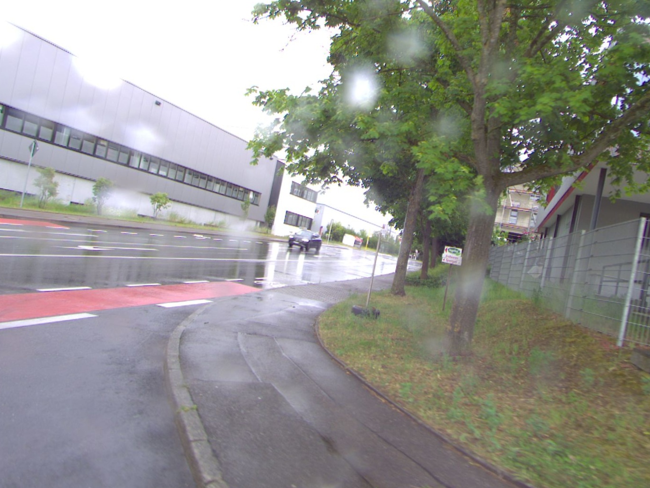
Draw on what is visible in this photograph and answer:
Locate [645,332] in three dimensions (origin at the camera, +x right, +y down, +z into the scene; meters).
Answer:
(4.67, 1.23, 6.59)

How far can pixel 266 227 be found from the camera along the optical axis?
2192 inches

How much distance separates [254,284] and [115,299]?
5898 millimetres

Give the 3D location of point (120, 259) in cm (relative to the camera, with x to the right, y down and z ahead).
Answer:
(-587, 43, 1374)

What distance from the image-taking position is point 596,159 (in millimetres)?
6080

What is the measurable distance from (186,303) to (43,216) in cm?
1602

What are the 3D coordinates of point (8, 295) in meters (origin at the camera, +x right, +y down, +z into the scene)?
(-4.80, 0.75, 7.32)

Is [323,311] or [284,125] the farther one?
[323,311]

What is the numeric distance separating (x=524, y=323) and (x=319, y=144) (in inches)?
192

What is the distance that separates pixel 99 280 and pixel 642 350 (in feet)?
31.5

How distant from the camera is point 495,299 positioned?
38.3ft

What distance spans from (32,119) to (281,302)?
104ft

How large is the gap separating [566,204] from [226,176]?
34.1 metres

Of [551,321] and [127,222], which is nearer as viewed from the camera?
[551,321]

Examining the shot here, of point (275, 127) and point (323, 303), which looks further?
point (323, 303)

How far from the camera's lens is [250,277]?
1555cm

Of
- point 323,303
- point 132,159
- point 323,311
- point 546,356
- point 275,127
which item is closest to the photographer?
point 546,356

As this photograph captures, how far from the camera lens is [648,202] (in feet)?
52.8

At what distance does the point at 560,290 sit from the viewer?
8.62m

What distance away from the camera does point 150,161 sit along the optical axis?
3822cm

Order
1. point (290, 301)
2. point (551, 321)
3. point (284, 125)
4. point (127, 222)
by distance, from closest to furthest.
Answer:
point (284, 125)
point (551, 321)
point (290, 301)
point (127, 222)

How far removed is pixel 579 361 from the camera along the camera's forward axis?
540 centimetres

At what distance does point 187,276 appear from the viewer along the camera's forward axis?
42.6 ft
